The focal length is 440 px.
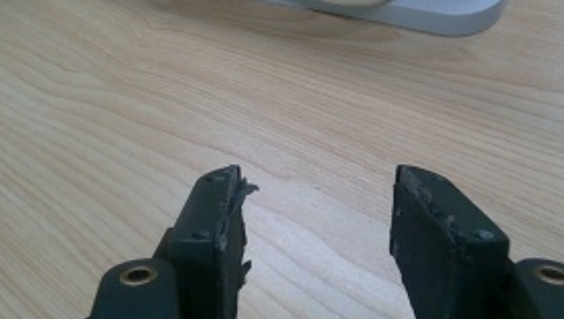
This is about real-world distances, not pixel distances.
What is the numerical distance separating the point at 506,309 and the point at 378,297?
0.09m

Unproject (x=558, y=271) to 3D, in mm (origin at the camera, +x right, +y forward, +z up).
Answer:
(44, 68, -18)

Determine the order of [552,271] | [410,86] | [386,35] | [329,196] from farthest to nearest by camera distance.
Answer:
1. [386,35]
2. [410,86]
3. [329,196]
4. [552,271]

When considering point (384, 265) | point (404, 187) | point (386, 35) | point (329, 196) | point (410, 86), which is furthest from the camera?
point (386, 35)

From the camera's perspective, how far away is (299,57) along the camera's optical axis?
228 mm

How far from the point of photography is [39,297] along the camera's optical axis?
0.601ft

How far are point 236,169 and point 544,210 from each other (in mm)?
117

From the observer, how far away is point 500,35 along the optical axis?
20.6 cm

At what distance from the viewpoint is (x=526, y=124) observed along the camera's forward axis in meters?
0.18

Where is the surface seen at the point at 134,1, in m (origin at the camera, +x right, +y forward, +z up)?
(-0.097, 0.294, 0.104)

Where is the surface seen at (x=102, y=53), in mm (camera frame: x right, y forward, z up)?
(-109, 269, 64)

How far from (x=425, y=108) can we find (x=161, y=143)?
0.12 metres

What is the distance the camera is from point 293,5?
0.824ft

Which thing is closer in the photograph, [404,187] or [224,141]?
[404,187]

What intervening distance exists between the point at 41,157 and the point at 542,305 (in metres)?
0.24

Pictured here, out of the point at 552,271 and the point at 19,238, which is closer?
the point at 552,271

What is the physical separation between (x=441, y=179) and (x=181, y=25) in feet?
0.70

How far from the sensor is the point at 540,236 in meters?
0.15

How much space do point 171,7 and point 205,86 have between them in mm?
81

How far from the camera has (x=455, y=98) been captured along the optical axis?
0.19 meters

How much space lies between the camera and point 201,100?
22.7cm

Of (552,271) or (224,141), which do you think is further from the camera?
(224,141)

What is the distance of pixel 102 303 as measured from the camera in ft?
0.20
